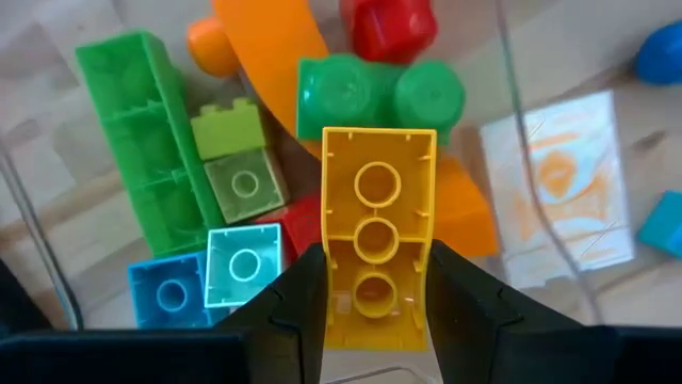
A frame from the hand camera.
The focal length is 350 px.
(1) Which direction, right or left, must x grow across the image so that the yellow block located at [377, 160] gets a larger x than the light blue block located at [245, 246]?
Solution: right
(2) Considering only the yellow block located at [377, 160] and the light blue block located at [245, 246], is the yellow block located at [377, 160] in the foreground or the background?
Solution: the foreground
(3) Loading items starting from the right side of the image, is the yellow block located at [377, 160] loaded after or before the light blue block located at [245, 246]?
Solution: before
